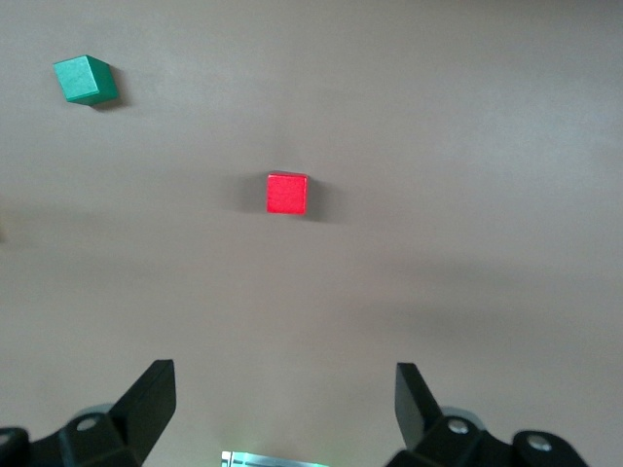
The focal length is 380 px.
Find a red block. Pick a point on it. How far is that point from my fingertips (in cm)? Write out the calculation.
Where the fingertips would meet: pixel (289, 372), depth ≈ 16.4 cm
Red block: pixel (286, 189), depth ≈ 50.8 cm
Forward = object depth - fingertip depth = 50.8 - 16.4 = 34.4 cm
Right of the fingertips ≈ -2.6 cm
Down from the fingertips ≈ -12.2 cm
Total distance = sqrt(forward^2 + right^2 + down^2) = sqrt(34.4^2 + (-2.6)^2 + (-12.2)^2) = 36.6 cm
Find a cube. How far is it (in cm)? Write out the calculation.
Position in the image: (85, 78)
Opposite edges: (62, 88), (110, 72)
Span in pixels = sqrt((110 - 62)^2 + (88 - 72)^2) = 51 px
True span ≈ 6.5 cm
Distance from the camera = focal length * true span / span in pixels = 380 * 6.5 / 51 = 48.4 cm
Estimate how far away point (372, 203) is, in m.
0.574
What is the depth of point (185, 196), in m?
0.575
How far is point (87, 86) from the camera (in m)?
0.496
